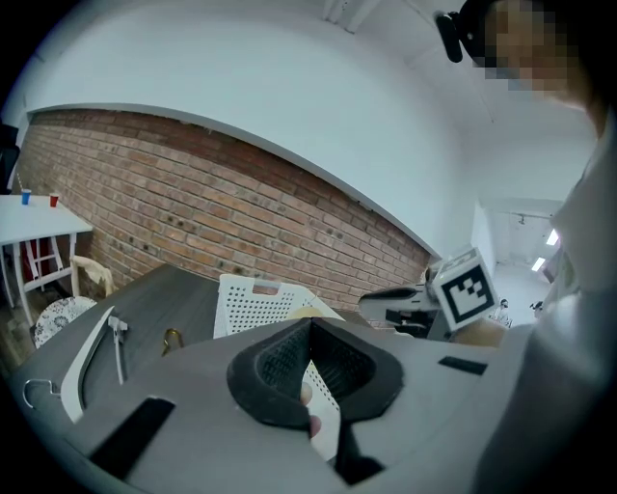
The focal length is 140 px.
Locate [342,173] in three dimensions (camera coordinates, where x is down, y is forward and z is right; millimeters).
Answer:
(-342, 631, 154)

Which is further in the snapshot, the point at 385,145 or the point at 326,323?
the point at 385,145

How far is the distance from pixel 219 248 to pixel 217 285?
17.7 centimetres

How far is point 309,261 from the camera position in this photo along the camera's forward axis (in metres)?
0.798

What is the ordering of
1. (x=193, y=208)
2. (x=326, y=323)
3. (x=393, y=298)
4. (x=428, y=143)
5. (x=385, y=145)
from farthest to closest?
(x=428, y=143) > (x=385, y=145) > (x=193, y=208) > (x=393, y=298) > (x=326, y=323)

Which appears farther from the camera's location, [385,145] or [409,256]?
[409,256]

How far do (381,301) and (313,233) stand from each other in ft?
1.988

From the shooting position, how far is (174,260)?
0.563 meters

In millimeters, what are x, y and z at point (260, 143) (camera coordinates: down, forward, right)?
(-448, 538, -212)

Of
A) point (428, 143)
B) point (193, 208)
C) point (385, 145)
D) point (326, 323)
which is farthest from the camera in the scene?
point (428, 143)

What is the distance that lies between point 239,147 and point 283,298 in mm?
704

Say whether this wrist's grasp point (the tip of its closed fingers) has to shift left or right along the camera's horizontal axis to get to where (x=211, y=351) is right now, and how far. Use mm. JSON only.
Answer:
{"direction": "left", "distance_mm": 56}

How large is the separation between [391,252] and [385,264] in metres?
0.108

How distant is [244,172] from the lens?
61.4cm

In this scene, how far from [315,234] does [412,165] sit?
788 mm

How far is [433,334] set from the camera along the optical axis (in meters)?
0.134

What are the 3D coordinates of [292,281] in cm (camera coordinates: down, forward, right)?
(19.2, 78.1, -9.4)

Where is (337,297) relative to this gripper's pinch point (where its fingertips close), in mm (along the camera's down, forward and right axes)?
(279, 792, 174)

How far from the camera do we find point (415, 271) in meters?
1.154

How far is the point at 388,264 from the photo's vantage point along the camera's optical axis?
1.013 meters

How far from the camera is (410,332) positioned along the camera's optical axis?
0.168 m

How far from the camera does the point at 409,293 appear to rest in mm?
203

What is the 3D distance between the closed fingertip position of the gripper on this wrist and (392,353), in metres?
0.064

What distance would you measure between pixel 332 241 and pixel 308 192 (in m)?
0.303

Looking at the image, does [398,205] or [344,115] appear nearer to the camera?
[344,115]

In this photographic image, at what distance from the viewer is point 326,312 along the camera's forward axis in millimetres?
360

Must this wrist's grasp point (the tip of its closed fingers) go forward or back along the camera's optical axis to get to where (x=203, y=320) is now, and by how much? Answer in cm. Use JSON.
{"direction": "forward", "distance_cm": 26.4}
